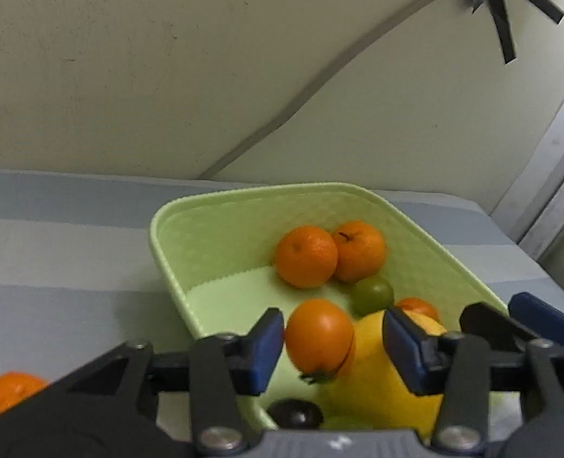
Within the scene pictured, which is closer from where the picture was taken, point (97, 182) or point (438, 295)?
point (438, 295)

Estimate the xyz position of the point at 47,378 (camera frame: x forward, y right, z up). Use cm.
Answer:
(15.5, -11.0, -6.8)

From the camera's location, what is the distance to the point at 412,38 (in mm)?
310

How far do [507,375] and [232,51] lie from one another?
0.271 m

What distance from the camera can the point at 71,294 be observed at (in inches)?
7.80

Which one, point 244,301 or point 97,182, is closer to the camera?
point 244,301

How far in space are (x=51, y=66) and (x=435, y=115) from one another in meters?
0.352

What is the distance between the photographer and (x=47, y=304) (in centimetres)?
18.7

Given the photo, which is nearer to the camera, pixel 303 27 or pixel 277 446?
pixel 277 446

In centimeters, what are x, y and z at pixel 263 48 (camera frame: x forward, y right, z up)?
(28.1, -1.7, 13.4)

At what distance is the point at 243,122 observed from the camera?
0.319 metres

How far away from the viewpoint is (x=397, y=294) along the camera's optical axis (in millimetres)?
267

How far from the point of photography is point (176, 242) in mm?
207

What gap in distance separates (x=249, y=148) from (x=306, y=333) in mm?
225

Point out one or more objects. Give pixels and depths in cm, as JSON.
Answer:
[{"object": "orange fruit", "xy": [319, 335], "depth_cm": 14.2}, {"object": "light green basket", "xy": [178, 231], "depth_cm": 20.8}, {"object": "green fruit", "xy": [372, 293], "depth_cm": 24.2}]

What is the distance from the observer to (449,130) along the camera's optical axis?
40.1 centimetres

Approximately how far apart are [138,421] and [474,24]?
0.398 meters

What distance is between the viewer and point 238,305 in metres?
0.232
